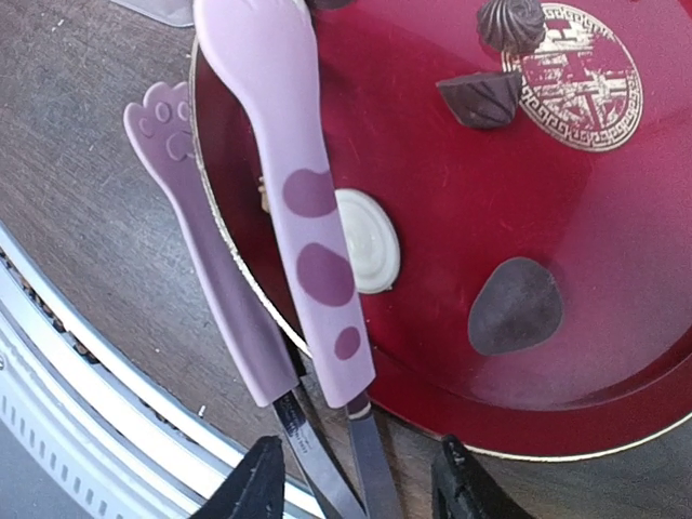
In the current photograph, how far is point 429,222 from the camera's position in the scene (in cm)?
12.8

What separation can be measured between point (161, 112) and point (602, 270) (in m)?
0.181

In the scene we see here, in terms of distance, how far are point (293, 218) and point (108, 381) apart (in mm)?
143

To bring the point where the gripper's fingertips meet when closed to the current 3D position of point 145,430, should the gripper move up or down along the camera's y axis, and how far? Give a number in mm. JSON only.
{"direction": "down", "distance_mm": 31}

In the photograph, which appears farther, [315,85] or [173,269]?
[173,269]

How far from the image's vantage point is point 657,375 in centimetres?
12.0

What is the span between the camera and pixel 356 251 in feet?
0.385

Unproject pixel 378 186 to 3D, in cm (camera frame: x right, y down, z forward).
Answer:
(1.0, -2.5, 13.0)

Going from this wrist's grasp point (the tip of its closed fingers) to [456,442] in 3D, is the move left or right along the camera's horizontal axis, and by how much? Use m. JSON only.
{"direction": "right", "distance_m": 0.025}

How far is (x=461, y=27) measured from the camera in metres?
0.124

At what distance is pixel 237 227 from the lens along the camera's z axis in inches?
4.53

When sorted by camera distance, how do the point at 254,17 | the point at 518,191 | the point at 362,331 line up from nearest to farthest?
1. the point at 254,17
2. the point at 362,331
3. the point at 518,191

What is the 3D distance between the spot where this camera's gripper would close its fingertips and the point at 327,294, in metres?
0.046

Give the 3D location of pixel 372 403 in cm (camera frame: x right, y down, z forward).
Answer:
(0.7, 4.6, 10.9)

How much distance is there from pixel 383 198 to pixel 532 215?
56mm

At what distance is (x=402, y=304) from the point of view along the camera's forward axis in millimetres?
130

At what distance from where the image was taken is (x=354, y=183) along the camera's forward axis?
0.428 feet

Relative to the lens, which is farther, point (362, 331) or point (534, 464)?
point (534, 464)

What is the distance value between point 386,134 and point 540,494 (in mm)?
173

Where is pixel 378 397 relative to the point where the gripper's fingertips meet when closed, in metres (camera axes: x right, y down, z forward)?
(0.007, -0.010, 0.018)

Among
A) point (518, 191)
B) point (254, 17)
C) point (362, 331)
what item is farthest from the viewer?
point (518, 191)

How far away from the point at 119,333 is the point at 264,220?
0.095m

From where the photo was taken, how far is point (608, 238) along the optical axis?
0.122 metres

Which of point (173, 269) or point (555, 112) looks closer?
point (555, 112)

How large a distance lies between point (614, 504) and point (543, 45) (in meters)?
0.225

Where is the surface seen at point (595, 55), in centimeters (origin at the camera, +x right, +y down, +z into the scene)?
(10.6, -8.7, 11.8)

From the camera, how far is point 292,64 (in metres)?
0.088
